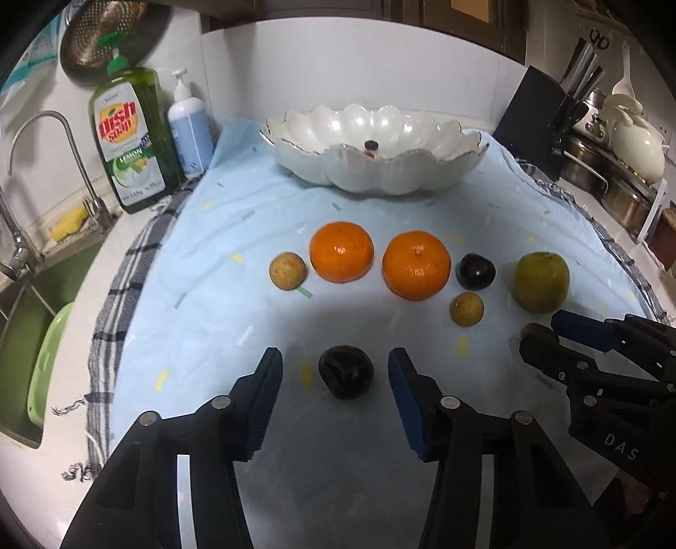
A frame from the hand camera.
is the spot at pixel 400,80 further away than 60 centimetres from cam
no
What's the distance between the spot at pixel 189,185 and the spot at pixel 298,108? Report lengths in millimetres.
225 millimetres
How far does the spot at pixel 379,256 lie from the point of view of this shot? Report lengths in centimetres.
20.1 centimetres
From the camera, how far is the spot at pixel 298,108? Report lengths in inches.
14.5 inches
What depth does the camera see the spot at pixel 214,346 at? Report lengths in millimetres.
148 millimetres
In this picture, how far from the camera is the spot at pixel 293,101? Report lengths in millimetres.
356 millimetres
